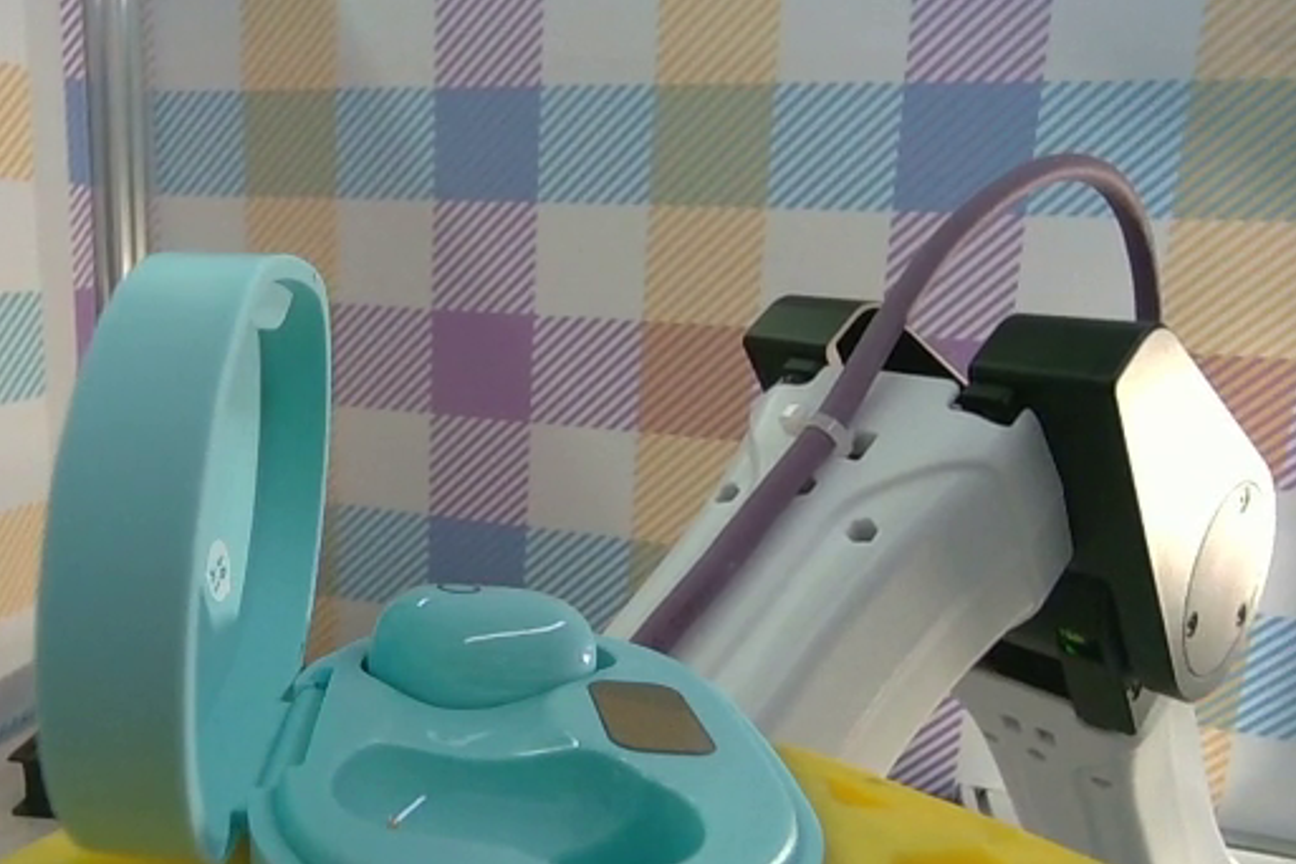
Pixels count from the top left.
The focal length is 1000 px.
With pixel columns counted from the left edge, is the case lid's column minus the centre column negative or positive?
Negative

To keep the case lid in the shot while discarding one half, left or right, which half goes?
Right

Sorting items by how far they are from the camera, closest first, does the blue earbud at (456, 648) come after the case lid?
Yes

